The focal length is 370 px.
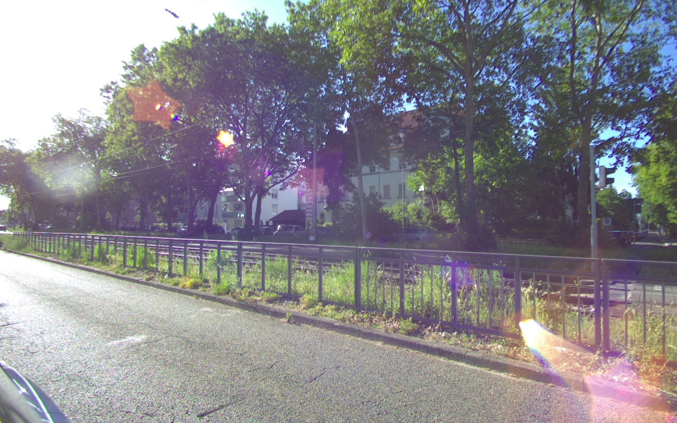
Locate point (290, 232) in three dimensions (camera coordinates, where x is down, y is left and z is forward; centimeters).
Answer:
(214, 502, 3949)

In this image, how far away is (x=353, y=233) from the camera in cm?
2864

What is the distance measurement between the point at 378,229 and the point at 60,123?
52.1 meters

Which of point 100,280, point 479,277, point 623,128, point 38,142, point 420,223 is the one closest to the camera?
point 100,280

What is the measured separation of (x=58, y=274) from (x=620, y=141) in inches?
1126

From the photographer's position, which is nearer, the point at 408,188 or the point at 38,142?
the point at 408,188

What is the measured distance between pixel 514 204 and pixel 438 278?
2762 cm

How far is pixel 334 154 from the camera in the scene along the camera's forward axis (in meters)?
32.1

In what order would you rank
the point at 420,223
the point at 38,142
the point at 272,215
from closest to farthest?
the point at 420,223, the point at 38,142, the point at 272,215

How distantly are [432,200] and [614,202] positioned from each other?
59.3m

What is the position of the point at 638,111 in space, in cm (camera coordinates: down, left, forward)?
(-505, -1552, 1953)

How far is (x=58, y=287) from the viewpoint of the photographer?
865 centimetres

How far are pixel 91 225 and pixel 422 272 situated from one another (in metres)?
72.4

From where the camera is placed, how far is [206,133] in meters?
27.0

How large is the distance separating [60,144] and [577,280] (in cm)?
6629

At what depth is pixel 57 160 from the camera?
178 feet

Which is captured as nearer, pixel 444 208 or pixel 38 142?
pixel 444 208

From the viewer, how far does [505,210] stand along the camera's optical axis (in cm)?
3943

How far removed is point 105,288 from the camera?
28.4ft

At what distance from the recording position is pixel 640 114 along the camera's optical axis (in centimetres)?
2035

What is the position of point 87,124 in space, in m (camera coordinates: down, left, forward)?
(-13.56, 40.24, 59.59)

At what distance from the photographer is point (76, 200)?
218 ft

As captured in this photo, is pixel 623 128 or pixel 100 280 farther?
pixel 623 128
